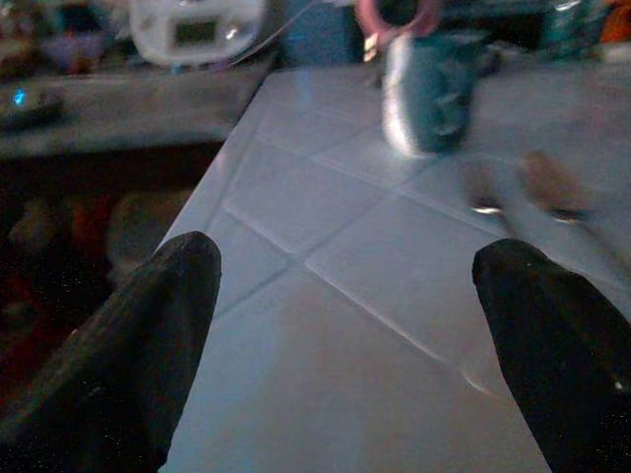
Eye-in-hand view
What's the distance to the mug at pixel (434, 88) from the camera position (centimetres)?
Along the camera's viewing axis, the mug at pixel (434, 88) is 31.6 cm out.
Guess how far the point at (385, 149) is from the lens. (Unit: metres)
The depth of the point at (385, 149) is 0.370 m.
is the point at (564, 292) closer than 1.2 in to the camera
no
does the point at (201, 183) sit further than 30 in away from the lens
no
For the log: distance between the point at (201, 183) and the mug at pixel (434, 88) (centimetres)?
Between the point at (201, 183) and the mug at pixel (434, 88), the distance is 20.9 cm.
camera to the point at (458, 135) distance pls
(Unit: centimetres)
Measured from the camera, the point at (458, 135) is 33.9 cm away.
